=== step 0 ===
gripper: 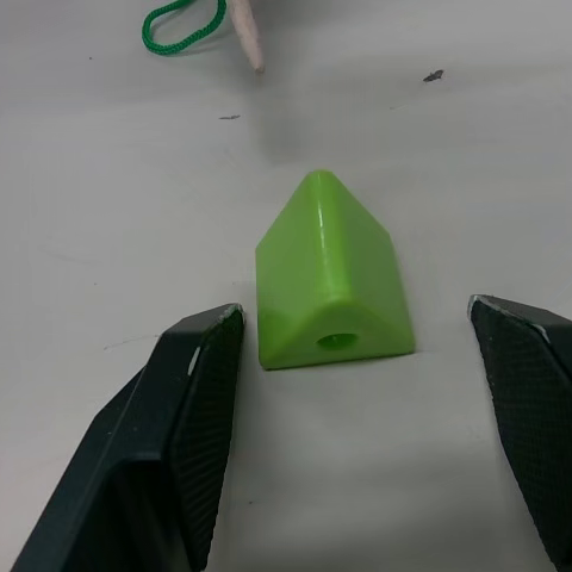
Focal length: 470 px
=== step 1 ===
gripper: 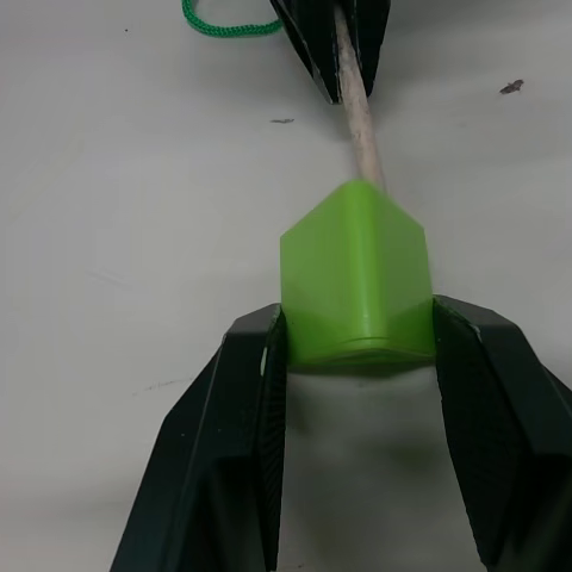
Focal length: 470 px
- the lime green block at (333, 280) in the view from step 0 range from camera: 0.081m
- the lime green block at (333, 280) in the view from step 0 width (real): 0.032m
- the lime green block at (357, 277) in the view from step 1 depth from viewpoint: 0.082m
